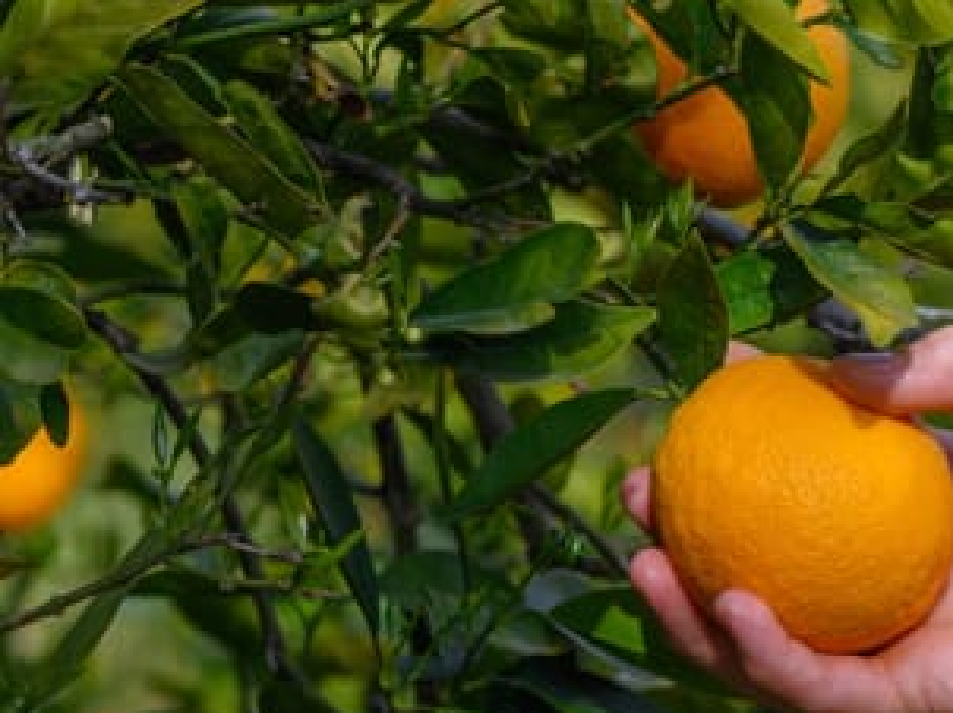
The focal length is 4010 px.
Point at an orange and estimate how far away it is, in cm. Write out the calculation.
Location: (806, 503)
Endpoints: (673, 414), (938, 594)
Span in pixels = √((938 − 673)² + (594 − 414)²) = 320 px
True span ≈ 7.1 cm
Depth = focal length × true span / span in pixels = 4010 × 7.1 / 320 = 89.0 cm
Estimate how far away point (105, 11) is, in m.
0.789
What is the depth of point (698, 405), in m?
0.884
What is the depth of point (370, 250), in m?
0.854
